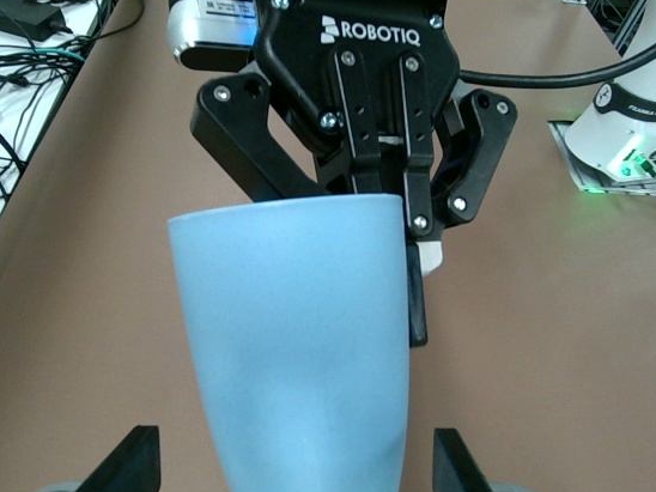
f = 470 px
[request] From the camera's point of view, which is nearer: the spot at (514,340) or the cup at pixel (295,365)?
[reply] cup at pixel (295,365)
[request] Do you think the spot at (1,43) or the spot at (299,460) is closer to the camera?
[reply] spot at (299,460)
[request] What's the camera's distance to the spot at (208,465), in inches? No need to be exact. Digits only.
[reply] 19
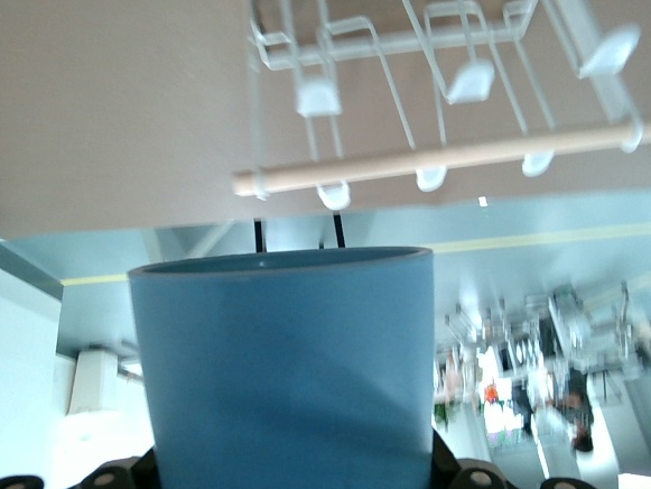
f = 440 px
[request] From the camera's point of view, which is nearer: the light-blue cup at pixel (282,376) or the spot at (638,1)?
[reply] light-blue cup at pixel (282,376)
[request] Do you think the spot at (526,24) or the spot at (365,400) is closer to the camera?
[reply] spot at (365,400)
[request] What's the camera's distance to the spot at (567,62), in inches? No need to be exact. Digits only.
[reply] 17
